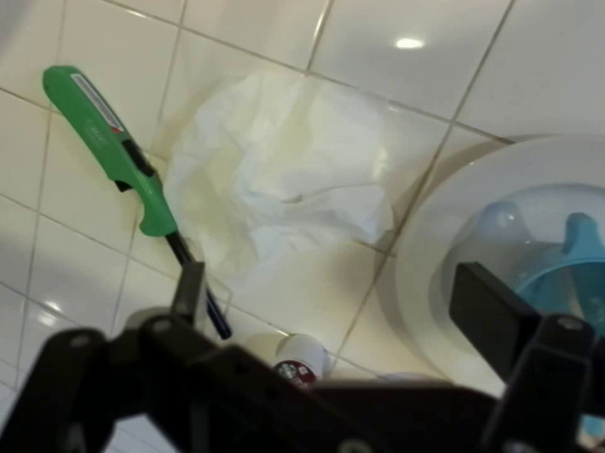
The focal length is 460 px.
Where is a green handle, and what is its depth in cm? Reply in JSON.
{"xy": [72, 93], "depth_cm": 39.7}
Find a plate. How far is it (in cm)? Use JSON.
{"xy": [573, 173], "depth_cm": 30.2}
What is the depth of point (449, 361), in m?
0.363
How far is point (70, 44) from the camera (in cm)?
41.1
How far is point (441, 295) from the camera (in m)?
0.354
